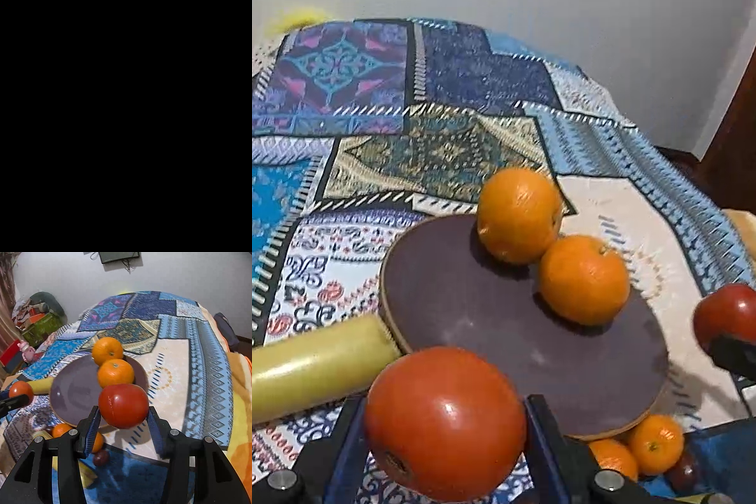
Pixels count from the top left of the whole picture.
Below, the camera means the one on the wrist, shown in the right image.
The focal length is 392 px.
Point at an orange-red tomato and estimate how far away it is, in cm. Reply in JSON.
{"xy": [443, 423], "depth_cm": 9.2}
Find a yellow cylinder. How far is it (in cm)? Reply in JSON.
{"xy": [290, 374], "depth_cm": 16.9}
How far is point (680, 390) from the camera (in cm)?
23.5
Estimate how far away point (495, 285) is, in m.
0.261
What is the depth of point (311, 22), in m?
0.976
